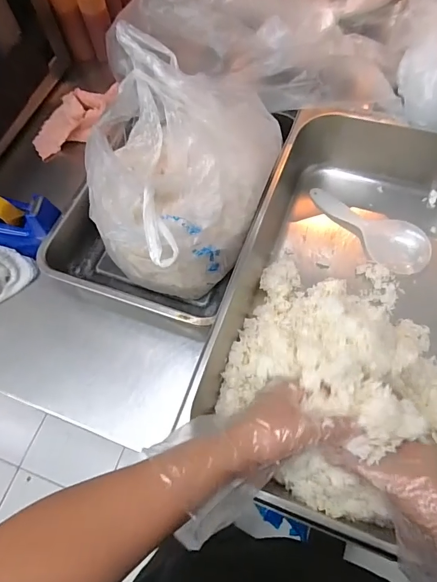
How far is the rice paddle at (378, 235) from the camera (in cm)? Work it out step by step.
Edge pixels: (309, 195), (431, 244)
Physical span: about 20.0 cm
Apparent span = sqrt((431 - 309)^2 + (244 - 195)^2) = 131 px
Focal length: about 390 px
Distance from the camera = focal length * physical span / apparent span = 390 * 20.0 / 131 = 59.5 cm
